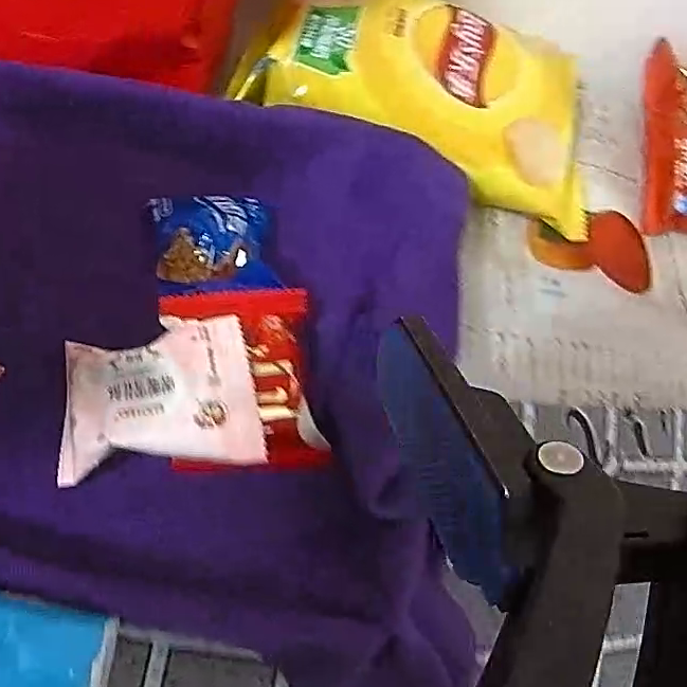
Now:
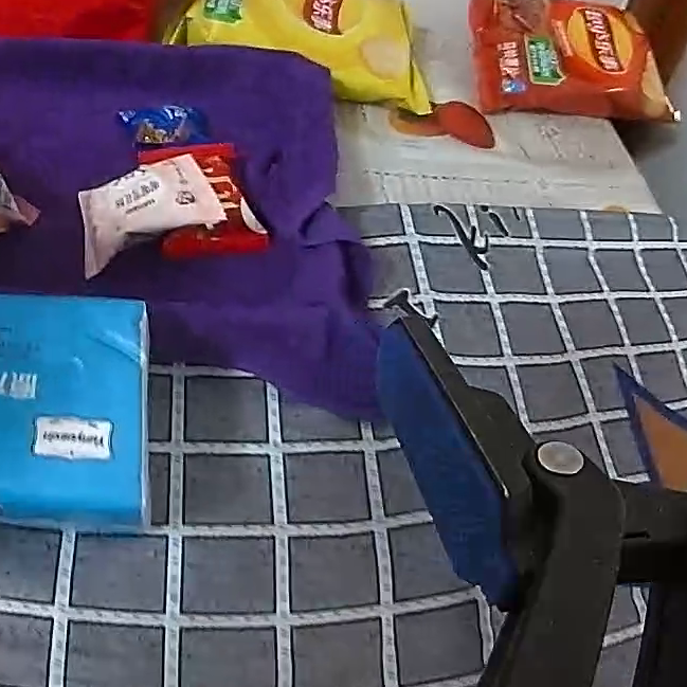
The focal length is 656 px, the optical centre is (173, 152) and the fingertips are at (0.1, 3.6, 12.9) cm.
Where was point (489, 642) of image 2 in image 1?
out of view
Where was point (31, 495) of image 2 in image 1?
out of view
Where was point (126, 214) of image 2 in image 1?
[120, 417]
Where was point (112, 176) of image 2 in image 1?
[115, 336]
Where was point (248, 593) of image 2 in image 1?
out of view
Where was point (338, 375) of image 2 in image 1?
out of view
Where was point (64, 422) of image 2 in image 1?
out of view
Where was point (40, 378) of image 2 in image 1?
out of view
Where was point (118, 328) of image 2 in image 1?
[57, 668]
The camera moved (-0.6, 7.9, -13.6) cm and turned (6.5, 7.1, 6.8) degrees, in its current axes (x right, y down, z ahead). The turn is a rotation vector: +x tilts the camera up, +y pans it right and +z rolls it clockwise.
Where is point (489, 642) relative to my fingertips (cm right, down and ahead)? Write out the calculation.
In image 1: out of view, so can't triangulate
Depth ≈ 18.1 cm
Right of the camera ≈ 12.5 cm
Down from the camera ≈ 19.3 cm
Offset = (right, down, depth) - fingertips = (12.5, 19.3, 18.1) - (0.1, 3.6, 12.9) = (12.4, 15.7, 5.2) cm
Would closing now pinch that exact spot? no
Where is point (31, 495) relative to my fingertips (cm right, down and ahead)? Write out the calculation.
In image 1: out of view, so can't triangulate
Depth ≈ 19.1 cm
Right of the camera ≈ -4.7 cm
Down from the camera ≈ 11.3 cm
Offset = (right, down, depth) - fingertips = (-4.7, 11.3, 19.1) - (0.1, 3.6, 12.9) = (-4.8, 7.7, 6.2) cm
Would closing now pinch that exact spot? no
